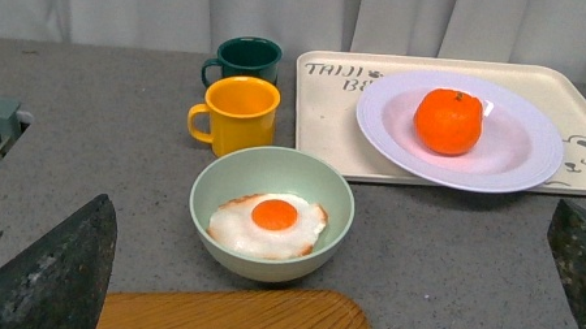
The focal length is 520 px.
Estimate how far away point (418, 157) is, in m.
0.569
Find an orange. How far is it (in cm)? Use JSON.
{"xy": [451, 115], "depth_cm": 54.5}
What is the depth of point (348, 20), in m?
0.728
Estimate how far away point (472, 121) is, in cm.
54.6
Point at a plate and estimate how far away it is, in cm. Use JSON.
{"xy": [517, 154], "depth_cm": 58.0}
